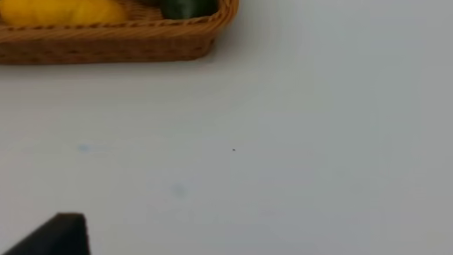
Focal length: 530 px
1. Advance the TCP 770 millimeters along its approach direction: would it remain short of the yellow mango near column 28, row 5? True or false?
False
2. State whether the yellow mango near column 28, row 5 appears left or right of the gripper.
Left
